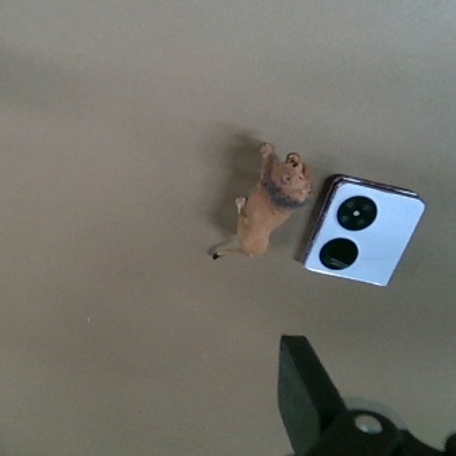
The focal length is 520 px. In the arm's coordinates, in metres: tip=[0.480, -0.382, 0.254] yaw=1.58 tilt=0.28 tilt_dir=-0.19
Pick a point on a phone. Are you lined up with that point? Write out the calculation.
Phone: at (366, 231)
Spot straight below the gripper: (163, 127)
Offset right in the image ≈ 0.163 m
Offset up in the image ≈ -0.084 m
Image right, in the arm's axes = (cos(yaw), sin(yaw)) = (cos(1.58), sin(1.58)) = (-0.009, 1.000)
Image up, in the arm's axes = (-sin(yaw), cos(yaw)) = (-1.000, -0.009)
Move = offset right × image right + offset up × image up = 0.163 × (-0.009, 1.000) + (-0.084) × (-1.000, -0.009) = (0.083, 0.164) m
Goal = tip + move = (0.480, -0.382) + (0.083, 0.164) = (0.563, -0.218) m
Distance to move = √(0.083² + 0.164²) = 0.184 m
Lined up (within 0.02 m)? 0.184 ≥ 0.02, so no
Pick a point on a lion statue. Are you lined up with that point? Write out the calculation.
Lion statue: at (269, 209)
Spot straight below the gripper: (163, 127)
Offset right in the image ≈ 0.078 m
Offset up in the image ≈ -0.047 m
Image right, in the arm's axes = (cos(yaw), sin(yaw)) = (cos(1.58), sin(1.58)) = (-0.009, 1.000)
Image up, in the arm's axes = (-sin(yaw), cos(yaw)) = (-1.000, -0.009)
Move = offset right × image right + offset up × image up = 0.078 × (-0.009, 1.000) + (-0.047) × (-1.000, -0.009) = (0.046, 0.078) m
Goal = tip + move = (0.480, -0.382) + (0.046, 0.078) = (0.526, -0.304) m
Distance to move = √(0.046² + 0.078²) = 0.091 m
Lined up (within 0.02 m)? 0.091 ≥ 0.02, so no
